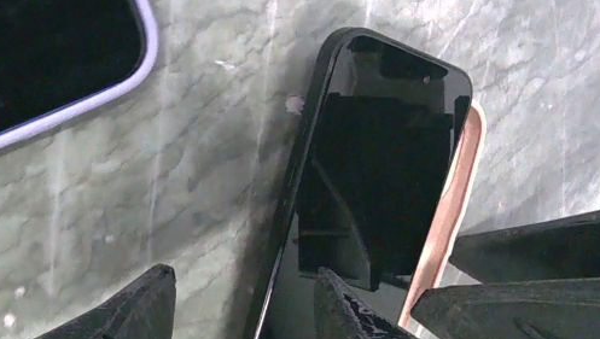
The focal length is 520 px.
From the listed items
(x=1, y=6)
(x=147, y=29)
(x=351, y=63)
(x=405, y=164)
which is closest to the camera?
(x=1, y=6)

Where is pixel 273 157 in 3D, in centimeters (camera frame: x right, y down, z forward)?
(-0.9, -0.4, 18.2)

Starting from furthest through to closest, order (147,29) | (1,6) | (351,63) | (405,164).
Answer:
1. (405,164)
2. (351,63)
3. (147,29)
4. (1,6)

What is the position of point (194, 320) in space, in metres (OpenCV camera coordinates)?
(-0.037, 0.053, 0.177)

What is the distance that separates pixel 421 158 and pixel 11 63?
13.8 cm

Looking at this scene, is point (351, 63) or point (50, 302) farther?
point (351, 63)

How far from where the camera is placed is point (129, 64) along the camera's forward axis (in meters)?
0.134

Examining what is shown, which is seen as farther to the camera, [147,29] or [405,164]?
[405,164]

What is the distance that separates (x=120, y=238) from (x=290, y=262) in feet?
0.190

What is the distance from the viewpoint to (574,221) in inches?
8.89

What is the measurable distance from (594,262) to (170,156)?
0.181 meters

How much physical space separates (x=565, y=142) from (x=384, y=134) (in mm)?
160

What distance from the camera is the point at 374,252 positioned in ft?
0.650

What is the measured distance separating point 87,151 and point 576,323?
158mm

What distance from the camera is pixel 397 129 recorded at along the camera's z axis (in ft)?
0.612

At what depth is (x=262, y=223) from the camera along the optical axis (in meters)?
0.186

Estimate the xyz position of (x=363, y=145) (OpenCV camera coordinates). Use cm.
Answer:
(2.1, -0.8, 18.1)

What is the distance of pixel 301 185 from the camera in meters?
0.173

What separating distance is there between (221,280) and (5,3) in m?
0.107

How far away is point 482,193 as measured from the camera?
10.25 inches

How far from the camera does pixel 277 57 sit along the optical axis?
0.174m

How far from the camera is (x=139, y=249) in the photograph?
159 millimetres
